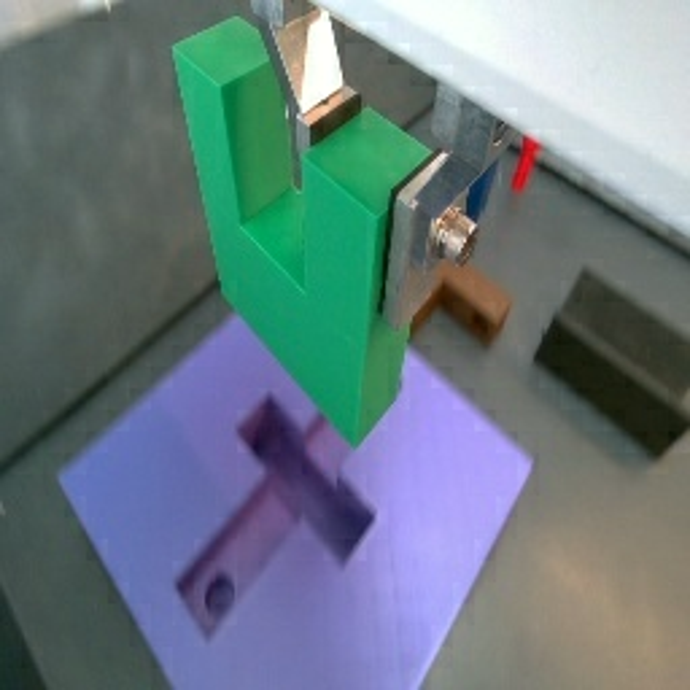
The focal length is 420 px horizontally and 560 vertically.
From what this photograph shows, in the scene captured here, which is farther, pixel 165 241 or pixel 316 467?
pixel 165 241

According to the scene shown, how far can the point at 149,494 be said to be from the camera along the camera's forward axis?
27.1cm

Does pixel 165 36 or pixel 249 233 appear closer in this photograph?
pixel 249 233

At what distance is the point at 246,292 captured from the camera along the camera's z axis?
8.59 inches

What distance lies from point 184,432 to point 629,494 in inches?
13.85

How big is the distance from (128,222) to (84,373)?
0.11 metres

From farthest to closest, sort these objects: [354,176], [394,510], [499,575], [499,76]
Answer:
[499,575], [394,510], [354,176], [499,76]

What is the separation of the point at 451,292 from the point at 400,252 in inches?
11.71

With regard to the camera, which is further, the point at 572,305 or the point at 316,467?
the point at 572,305

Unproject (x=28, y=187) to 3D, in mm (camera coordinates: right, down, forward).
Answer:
(-247, -96, 334)

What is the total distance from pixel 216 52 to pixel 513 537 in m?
0.31

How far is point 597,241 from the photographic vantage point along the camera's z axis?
0.49 metres

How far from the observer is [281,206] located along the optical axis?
197mm

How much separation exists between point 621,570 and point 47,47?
0.55m

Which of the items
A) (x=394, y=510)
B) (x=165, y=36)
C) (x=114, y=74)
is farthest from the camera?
(x=165, y=36)

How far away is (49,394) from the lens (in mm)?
344

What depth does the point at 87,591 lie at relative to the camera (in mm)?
291

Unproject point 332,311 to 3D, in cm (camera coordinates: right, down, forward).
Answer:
(-0.2, -1.1, 16.2)

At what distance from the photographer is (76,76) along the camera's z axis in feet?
1.16

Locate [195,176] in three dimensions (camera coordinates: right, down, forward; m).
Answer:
(-0.138, -0.126, 0.411)

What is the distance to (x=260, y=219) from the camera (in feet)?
0.63

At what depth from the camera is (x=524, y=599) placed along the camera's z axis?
30.0cm

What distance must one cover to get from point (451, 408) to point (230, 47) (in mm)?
229
